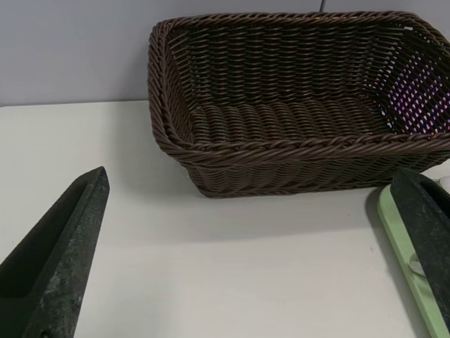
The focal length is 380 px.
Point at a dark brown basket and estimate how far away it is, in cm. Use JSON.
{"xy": [313, 97], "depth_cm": 46.5}
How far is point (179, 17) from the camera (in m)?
0.399
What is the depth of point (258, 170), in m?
0.325
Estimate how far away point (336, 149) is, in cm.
29.0
